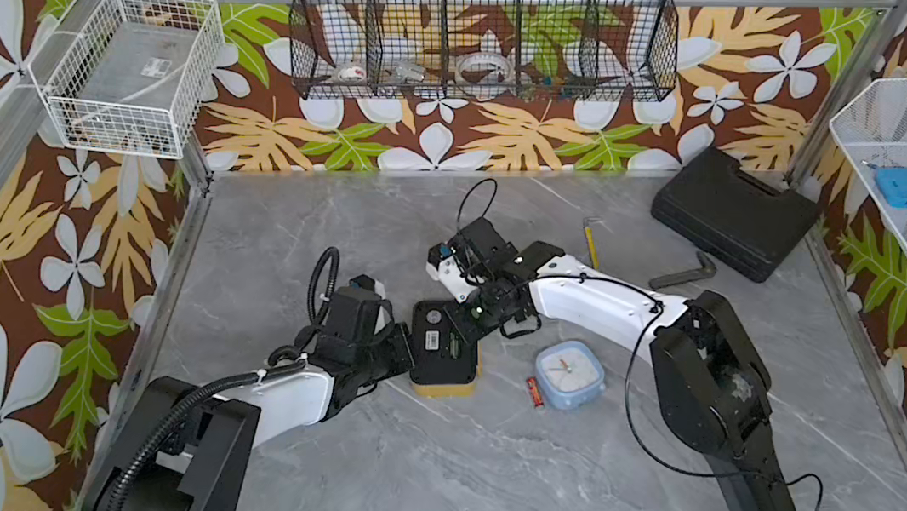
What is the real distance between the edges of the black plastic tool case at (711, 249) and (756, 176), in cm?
19.4
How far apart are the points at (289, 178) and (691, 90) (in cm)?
78.2
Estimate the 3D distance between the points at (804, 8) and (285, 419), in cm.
97.7
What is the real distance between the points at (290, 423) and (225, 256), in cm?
58.3
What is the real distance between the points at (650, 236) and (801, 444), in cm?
42.3
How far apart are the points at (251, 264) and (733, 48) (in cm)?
90.6
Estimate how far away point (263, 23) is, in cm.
101.4
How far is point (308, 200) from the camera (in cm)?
118.8
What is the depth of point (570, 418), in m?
0.921
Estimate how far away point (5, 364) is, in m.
0.735
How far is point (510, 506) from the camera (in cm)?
84.3
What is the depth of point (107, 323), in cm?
95.8
